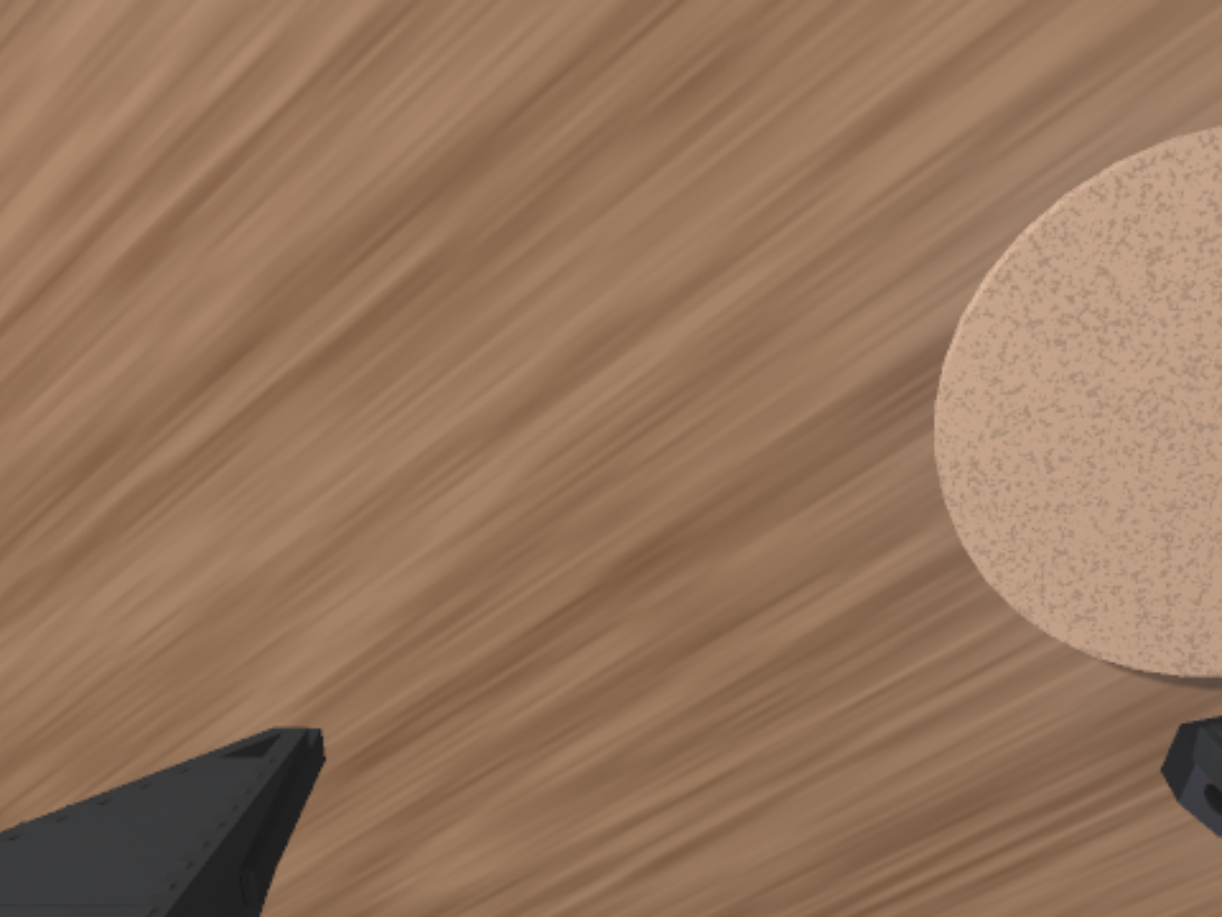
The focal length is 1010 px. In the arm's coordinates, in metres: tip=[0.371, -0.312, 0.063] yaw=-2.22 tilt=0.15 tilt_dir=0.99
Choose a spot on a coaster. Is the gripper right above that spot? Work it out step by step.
Coaster: pixel (1207, 403)
Where the gripper would land: (771, 467)
Gap right in the image ≈ 0.073 m
Gap up in the image ≈ 0.018 m
Image right, in the arm's axes = (cos(yaw), sin(yaw)) = (cos(-2.22), sin(-2.22)) = (-0.605, -0.797)
Image up, in the arm's axes = (-sin(yaw), cos(yaw)) = (0.797, -0.605)
Move = gap right · image right + gap up · image up = 0.073 · (-0.605, -0.797) + 0.018 · (0.797, -0.605) = (-0.030, -0.069) m
Target = tip + move = (0.371, -0.312) + (-0.030, -0.069) = (0.341, -0.381) m
Distance to move = √((-0.030)² + (-0.069)²) = 0.075 m
Lined up (within 0.02 m)? 0.075 ≥ 0.02, so no
